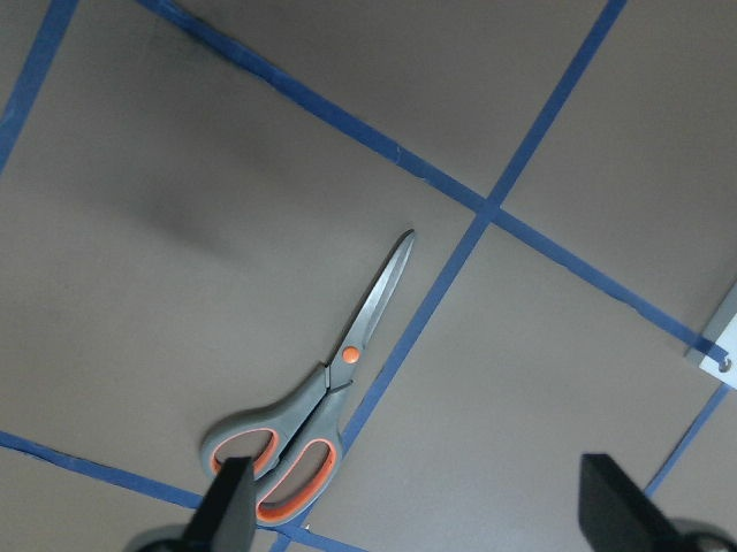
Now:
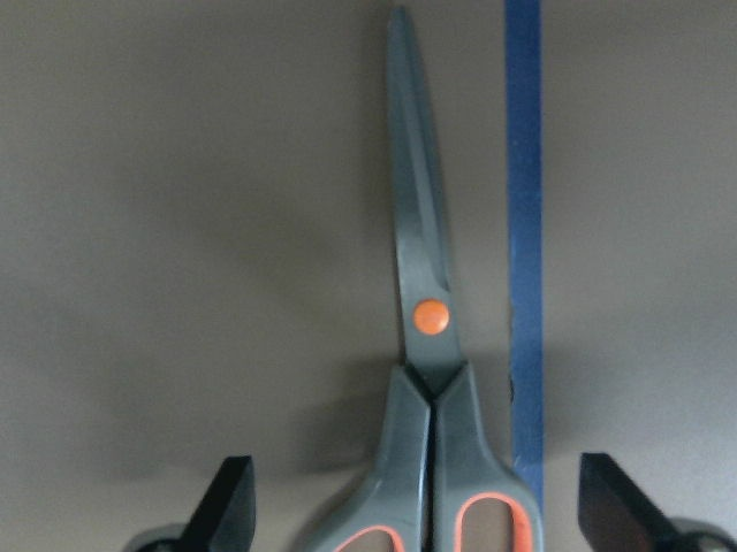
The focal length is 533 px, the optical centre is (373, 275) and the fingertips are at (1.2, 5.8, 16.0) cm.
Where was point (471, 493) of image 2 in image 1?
[319, 436]
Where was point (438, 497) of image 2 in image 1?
[305, 431]
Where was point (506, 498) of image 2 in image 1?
[331, 446]
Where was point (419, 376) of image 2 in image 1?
[329, 376]
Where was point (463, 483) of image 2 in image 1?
[318, 430]
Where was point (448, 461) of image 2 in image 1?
[318, 418]
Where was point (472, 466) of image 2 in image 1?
[326, 425]
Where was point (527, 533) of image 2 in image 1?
[331, 466]
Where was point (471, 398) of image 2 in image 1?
[345, 398]
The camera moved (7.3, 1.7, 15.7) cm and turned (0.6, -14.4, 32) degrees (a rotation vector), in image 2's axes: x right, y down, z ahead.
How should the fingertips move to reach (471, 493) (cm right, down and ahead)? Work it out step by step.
Same point in image 1: (319, 436)
Lens distortion: small
Corrected for the turn = (319, 436) rotated by (-0.6, 14.4, -32) degrees = (546, 413)
Shift in y = 413 - 493 = -80 px
Pixels from centre = 413 - 275 = 138 px
Depth = (focal length × move down - pixels from centre × move ahead) / shift = (533 × 1.7 - 138 × 15.7) / (-80) = (906.1 - 2166.6) / (-80) = -1260.5 / (-80) = 15.8 cm
Right of the camera = (x - centre x) × depth / focal length = (471 - 373) × 15.8 / 533 = 2.9 cm
Down from the camera = (y - centre y) × depth / focal length = (493 - 275) × 15.8 / 533 = 6.5 cm
Offset = (right, down, depth) - fingertips = (2.9, 6.5, 15.8) - (1.2, 5.8, 16.0) = (1.7, 0.7, -0.2) cm
Would closing now pinch that exact spot? yes
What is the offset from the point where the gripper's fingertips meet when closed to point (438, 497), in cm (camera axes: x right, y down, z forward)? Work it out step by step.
Same point in image 1: (305, 431)
Lens distortion: small
Corrected for the turn = (305, 431) rotated by (-0.6, 14.4, -32) degrees = (530, 415)
Shift in x = 530 - 438 = 92 px
Pixels from centre = 530 - 373 = 157 px
Depth = (focal length × move right - pixels from centre × move ahead) / shift = (533 × 7.3 - 157 × 15.7) / 92 = (3890.9 - 2464.9) / 92 = 1426 / 92 = 15.5 cm
Right of the camera = (x - centre x) × depth / focal length = (438 - 373) × 15.5 / 533 = 1.9 cm
Down from the camera = (y - centre y) × depth / focal length = (497 - 275) × 15.5 / 533 = 6.5 cm
Offset = (right, down, depth) - fingertips = (1.9, 6.5, 15.5) - (1.2, 5.8, 16.0) = (0.7, 0.7, -0.5) cm
Would closing now pinch that exact spot? yes
